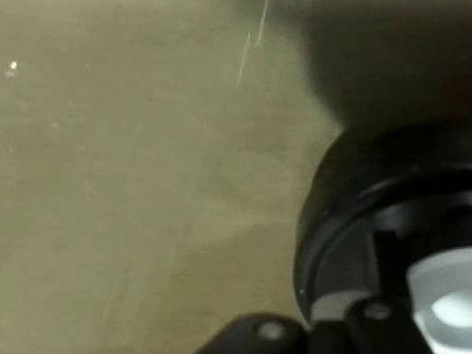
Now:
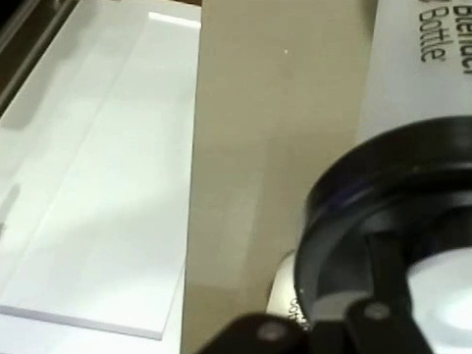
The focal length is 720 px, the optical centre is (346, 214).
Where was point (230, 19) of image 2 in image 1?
out of view
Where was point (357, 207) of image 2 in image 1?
moved
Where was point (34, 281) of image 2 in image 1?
out of view
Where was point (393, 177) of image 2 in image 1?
moved
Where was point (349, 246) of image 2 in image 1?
moved
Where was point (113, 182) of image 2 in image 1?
out of view
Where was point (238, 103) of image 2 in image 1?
out of view
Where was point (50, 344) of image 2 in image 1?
out of view
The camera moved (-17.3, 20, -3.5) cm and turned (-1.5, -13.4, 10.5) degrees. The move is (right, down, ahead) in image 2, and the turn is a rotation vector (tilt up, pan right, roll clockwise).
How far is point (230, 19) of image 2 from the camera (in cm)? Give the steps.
Match in image 1: out of view, so can't triangulate
Estimated depth ≈ 39.4 cm
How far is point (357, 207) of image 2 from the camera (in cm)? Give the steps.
Match in image 1: it moved, so can't triangulate
Estimated depth ≈ 17.1 cm
